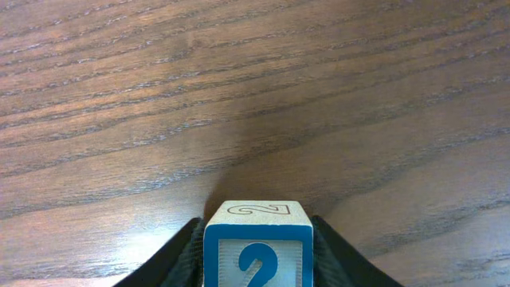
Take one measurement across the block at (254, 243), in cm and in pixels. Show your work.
True size ≈ 2.9 cm
Edge pixels: (204, 243), (311, 243)
Apparent size = 311 - 204 = 107 px
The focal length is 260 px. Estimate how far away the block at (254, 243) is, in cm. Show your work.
Distance from the camera = focal length · true size / apparent size = 260 · 2.9 / 107 = 7.0 cm
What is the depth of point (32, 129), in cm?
10.4
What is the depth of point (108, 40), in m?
0.10
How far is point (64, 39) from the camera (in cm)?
10.4
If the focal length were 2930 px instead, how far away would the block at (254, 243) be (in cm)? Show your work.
Distance from the camera = focal length · true size / apparent size = 2930 · 2.9 / 107 = 79.4 cm
